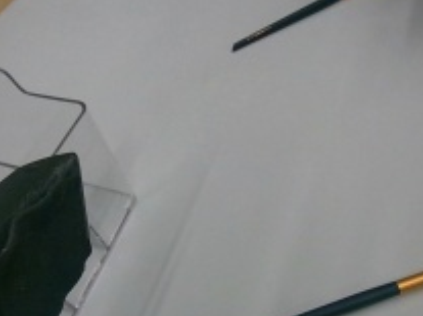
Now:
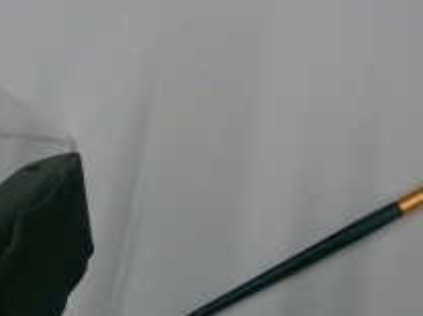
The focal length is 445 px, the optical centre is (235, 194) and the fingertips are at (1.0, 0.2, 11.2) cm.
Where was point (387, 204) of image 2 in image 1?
[386, 283]
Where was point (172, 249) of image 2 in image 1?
[199, 292]
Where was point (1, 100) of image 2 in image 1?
[96, 149]
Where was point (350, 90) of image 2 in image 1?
[366, 188]
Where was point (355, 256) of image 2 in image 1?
out of view
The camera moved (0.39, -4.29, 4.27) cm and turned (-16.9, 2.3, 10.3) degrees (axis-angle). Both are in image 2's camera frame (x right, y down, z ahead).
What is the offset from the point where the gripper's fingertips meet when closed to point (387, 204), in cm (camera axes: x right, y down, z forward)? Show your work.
Match in image 1: (386, 283)
Lens distortion: small
Corrected for the turn = (386, 283) rotated by (16.9, -2.3, -10.3) degrees = (367, 125)
Parallax in y = 125 - 204 = -79 px
Pixels from centre = 125 - 194 = -69 px
Depth = (focal length × move down - pixels from centre × move ahead) / parallax = (445 × (-4.29) - (-69) × 4.27) / (-79) = (-1909.05 - (-294.63)) / (-79) = -1614.42 / (-79) = 20.4 cm
Right of the camera = (x - centre x) × depth / focal length = (387 - 235) × 20.4 / 445 = 7.0 cm
Down from the camera = (y - centre y) × depth / focal length = (204 - 194) × 20.4 / 445 = 0.5 cm
Offset = (right, down, depth) - fingertips = (7.0, 0.5, 20.4) - (1.0, 0.2, 11.2) = (6.0, 0.3, 9.2) cm
Between the fingers? no
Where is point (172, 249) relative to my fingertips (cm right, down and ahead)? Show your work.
Match in image 1: (199, 292)
Lens distortion: small
Corrected for the turn = (199, 292) rotated by (16.9, -2.3, -10.3) degrees = (188, 166)
Parallax in y = 166 - 249 = -83 px
Pixels from centre = 166 - 194 = -28 px
Depth = (focal length × move down - pixels from centre × move ahead) / parallax = (445 × (-4.29) - (-28) × 4.27) / (-83) = (-1909.05 - (-119.56)) / (-83) = -1789.49 / (-83) = 21.6 cm
Right of the camera = (x - centre x) × depth / focal length = (172 - 235) × 21.6 / 445 = -3.1 cm
Down from the camera = (y - centre y) × depth / focal length = (249 - 194) × 21.6 / 445 = 2.7 cm
Offset = (right, down, depth) - fingertips = (-3.1, 2.7, 21.6) - (1.0, 0.2, 11.2) = (-4.1, 2.5, 10.4) cm
Between the fingers? no
